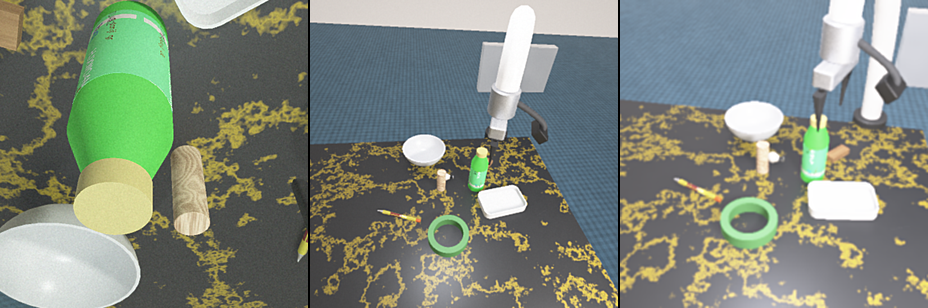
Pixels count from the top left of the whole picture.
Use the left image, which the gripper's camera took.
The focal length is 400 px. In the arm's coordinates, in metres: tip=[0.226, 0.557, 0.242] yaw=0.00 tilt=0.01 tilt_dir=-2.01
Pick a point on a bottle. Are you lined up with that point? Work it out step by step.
Bottle: at (121, 118)
Going straight down, the gripper lands at: (139, 0)
Error right in the picture ≈ -0.005 m
Error up in the picture ≈ -0.005 m
Picture right, in the arm's axes = (cos(yaw), sin(yaw)) = (cos(0.00), sin(0.00)) = (1.000, 0.000)
Picture up, in the arm's axes = (-sin(yaw), cos(yaw)) = (0.000, 1.000)
Move = error right × picture right + error up × picture up = -0.005 × (1.000, 0.000) + (-0.005) × (0.000, 1.000) = (-0.005, -0.005) m
Goal = tip + move = (0.226, 0.557) + (-0.005, -0.005) = (0.221, 0.552) m
Distance to move = √((-0.005)² + (-0.005)²) = 0.007 m
Lined up (within 0.02 m)? 0.007 < 0.02, so yes
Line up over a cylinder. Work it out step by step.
Cylinder: at (188, 191)
Going straight down, the gripper lands at: (139, 0)
Error right in the picture ≈ 0.031 m
Error up in the picture ≈ -0.115 m
Picture right, in the arm's axes = (cos(yaw), sin(yaw)) = (cos(0.00), sin(0.00)) = (1.000, 0.000)
Picture up, in the arm's axes = (-sin(yaw), cos(yaw)) = (0.000, 1.000)
Move = error right × picture right + error up × picture up = 0.031 × (1.000, 0.000) + (-0.115) × (0.000, 1.000) = (0.031, -0.115) m
Goal = tip + move = (0.226, 0.557) + (0.031, -0.115) = (0.257, 0.442) m
Distance to move = √(0.031² + (-0.115)²) = 0.119 m
Already lined up (within 0.02 m)? 0.119 ≥ 0.02, so no
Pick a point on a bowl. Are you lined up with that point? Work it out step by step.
Bowl: at (59, 261)
Going straight down, the gripper lands at: (139, 0)
Error right in the picture ≈ -0.094 m
Error up in the picture ≈ -0.259 m
Picture right, in the arm's axes = (cos(yaw), sin(yaw)) = (cos(0.00), sin(0.00)) = (1.000, 0.000)
Picture up, in the arm's axes = (-sin(yaw), cos(yaw)) = (0.000, 1.000)
Move = error right × picture right + error up × picture up = -0.094 × (1.000, 0.000) + (-0.259) × (0.000, 1.000) = (-0.094, -0.259) m
Goal = tip + move = (0.226, 0.557) + (-0.094, -0.259) = (0.132, 0.298) m
Distance to move = √((-0.094)² + (-0.259)²) = 0.276 m
Lined up (within 0.02 m)? 0.276 ≥ 0.02, so no
